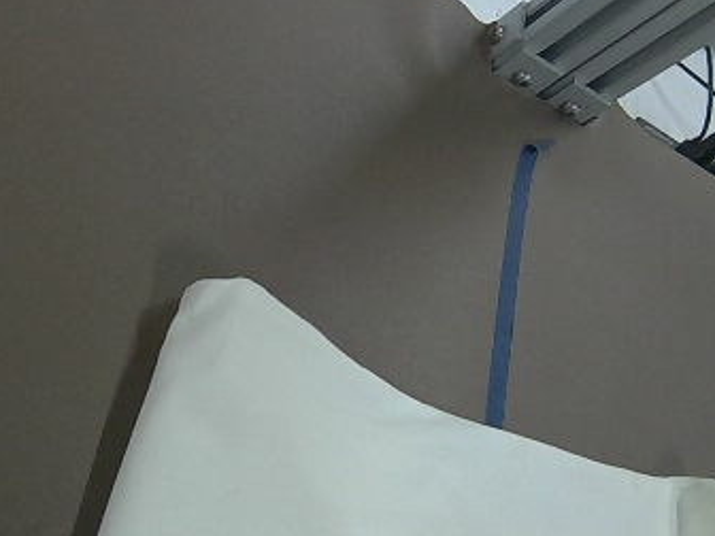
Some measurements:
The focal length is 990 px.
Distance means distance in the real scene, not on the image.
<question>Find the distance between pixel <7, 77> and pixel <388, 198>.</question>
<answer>Approximately 0.168 meters.</answer>
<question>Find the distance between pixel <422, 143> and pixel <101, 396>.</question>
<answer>Approximately 0.201 meters.</answer>
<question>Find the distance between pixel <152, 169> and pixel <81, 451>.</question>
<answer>Approximately 0.111 meters.</answer>
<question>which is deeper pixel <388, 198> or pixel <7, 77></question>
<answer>Pixel <388, 198>, it's more distant.</answer>
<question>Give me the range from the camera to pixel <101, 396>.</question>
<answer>0.329 meters or so.</answer>
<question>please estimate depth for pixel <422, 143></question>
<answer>It's about 0.459 meters away.</answer>
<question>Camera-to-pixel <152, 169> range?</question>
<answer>0.371 meters or so.</answer>
